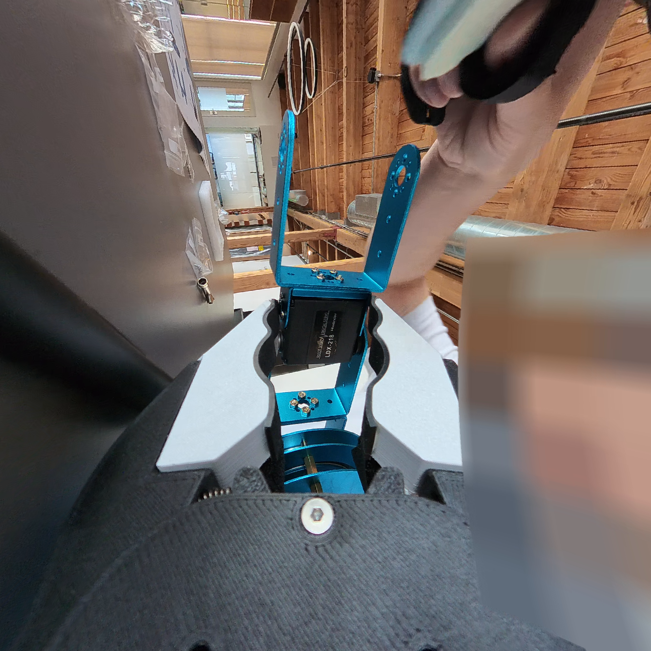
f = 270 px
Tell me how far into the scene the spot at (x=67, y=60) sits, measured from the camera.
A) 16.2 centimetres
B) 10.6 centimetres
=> B
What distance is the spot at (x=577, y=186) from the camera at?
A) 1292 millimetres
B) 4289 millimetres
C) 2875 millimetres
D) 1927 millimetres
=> D
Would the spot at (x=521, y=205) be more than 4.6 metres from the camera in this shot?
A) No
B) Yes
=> A
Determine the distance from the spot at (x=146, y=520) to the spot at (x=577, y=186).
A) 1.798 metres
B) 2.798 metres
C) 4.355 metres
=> B
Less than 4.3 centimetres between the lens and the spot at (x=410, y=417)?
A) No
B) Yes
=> A
